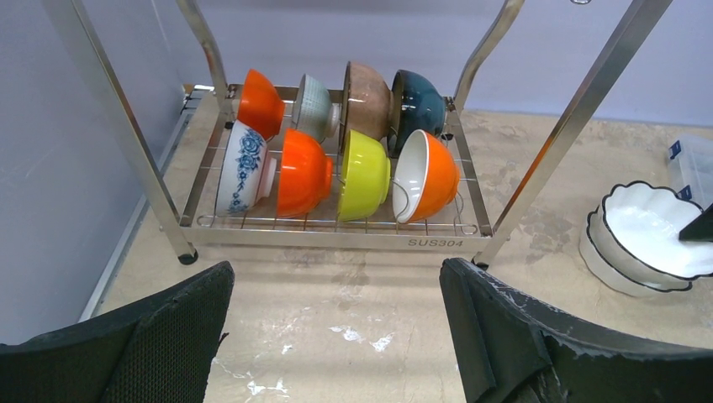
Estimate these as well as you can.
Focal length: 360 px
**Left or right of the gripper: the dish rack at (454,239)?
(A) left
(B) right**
(B) right

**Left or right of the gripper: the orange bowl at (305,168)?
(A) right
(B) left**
(B) left

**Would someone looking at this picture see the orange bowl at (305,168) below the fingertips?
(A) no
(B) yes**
(A) no

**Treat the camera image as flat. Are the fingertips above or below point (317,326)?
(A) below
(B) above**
(B) above

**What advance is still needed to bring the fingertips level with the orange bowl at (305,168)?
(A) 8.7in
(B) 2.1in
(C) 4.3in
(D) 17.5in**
(A) 8.7in

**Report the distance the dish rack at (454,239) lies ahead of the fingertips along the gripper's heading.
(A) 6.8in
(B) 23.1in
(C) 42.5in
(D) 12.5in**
(A) 6.8in

